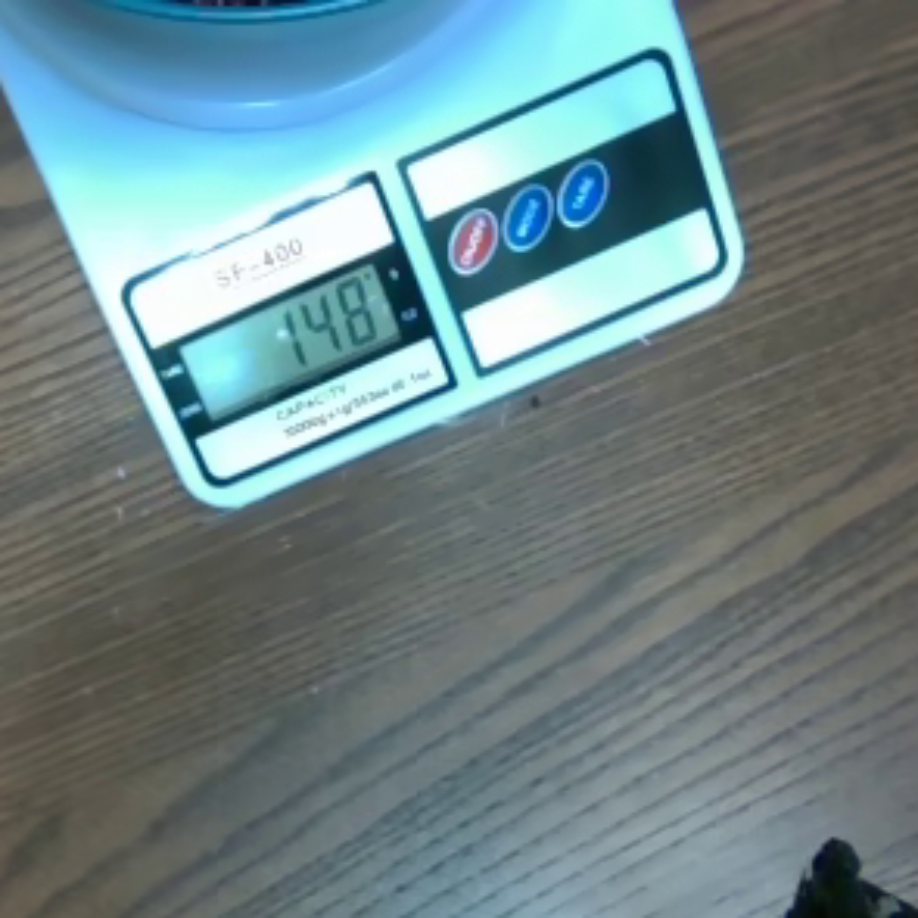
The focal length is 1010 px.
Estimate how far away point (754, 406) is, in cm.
27.4
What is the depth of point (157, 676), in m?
0.29
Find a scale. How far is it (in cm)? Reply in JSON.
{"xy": [390, 197], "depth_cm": 24.4}
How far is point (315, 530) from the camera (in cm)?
27.9
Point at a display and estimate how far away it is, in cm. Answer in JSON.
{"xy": [328, 325], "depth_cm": 25.2}
